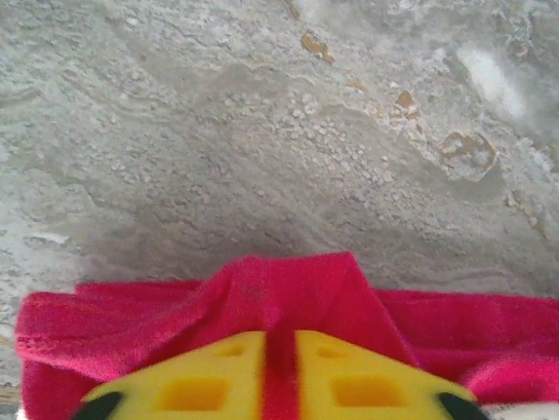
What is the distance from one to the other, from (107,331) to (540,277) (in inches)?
5.86

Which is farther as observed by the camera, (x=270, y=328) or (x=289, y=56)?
(x=289, y=56)

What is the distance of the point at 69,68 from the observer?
0.342 feet

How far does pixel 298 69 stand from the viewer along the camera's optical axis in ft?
0.39

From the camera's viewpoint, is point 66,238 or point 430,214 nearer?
point 66,238

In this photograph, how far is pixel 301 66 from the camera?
11.9 centimetres

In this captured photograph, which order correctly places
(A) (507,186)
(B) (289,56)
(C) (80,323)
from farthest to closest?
(A) (507,186)
(B) (289,56)
(C) (80,323)

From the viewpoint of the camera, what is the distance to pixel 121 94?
10.8 centimetres

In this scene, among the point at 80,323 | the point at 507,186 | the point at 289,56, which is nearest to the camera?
the point at 80,323

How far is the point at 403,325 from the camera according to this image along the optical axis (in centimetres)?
12.1

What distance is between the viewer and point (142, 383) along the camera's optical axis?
0.219 feet

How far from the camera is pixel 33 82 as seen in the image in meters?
0.10

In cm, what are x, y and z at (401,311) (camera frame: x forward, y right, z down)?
(12.2, 3.7, 3.0)

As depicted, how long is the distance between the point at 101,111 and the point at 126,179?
0.064ft

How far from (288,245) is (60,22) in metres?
0.09

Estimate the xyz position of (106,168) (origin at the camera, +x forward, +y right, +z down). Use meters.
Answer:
(0.110, -0.048, -0.011)

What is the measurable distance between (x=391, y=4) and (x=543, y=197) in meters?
0.09

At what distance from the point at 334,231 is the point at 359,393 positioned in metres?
0.06

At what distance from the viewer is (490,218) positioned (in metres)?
0.14

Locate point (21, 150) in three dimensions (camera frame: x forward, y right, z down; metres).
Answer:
(0.104, -0.068, -0.016)

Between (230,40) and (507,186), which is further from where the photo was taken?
(507,186)

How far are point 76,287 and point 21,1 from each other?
76 millimetres

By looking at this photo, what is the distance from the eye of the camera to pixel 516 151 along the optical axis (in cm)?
14.0
